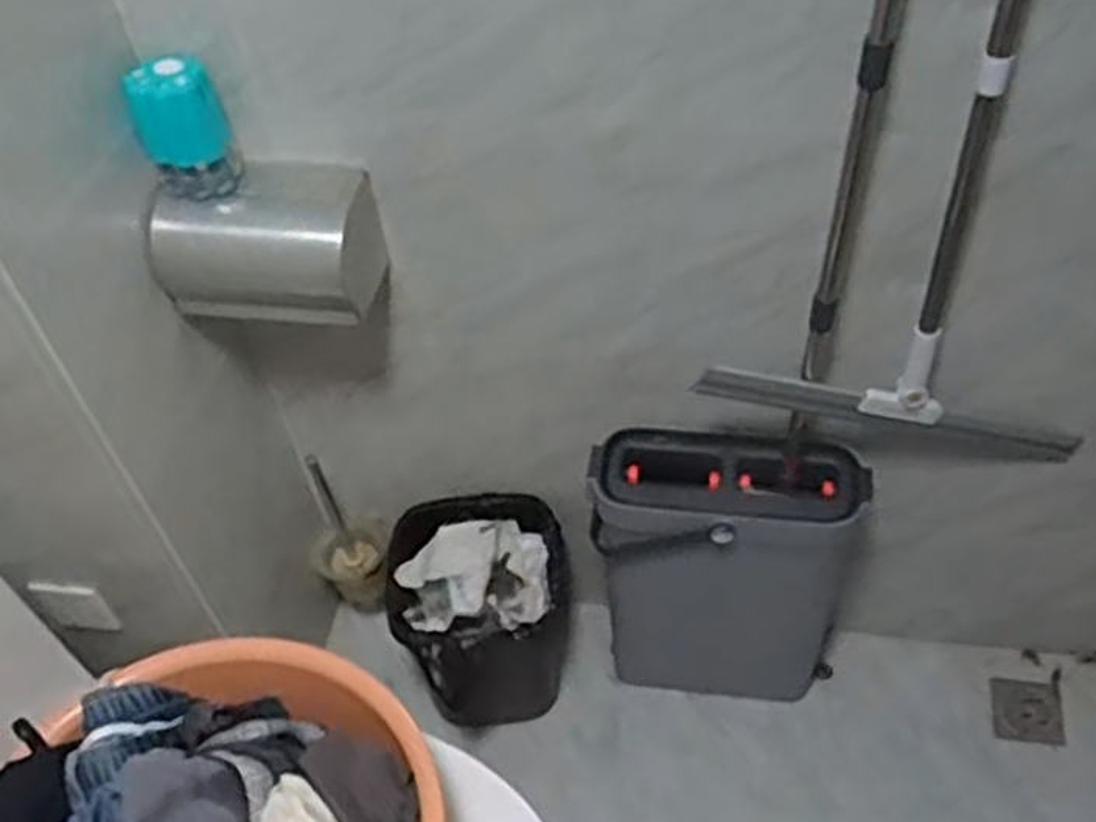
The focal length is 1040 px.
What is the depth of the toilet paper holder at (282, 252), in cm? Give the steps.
Edges: (146, 243), (386, 243)
Actual size ≈ 25.8 cm
Size in the image = 386 - 146 = 240 px
Distance = focal length · actual size / size in the image = 1040 · 25.8 / 240 = 111.8 cm
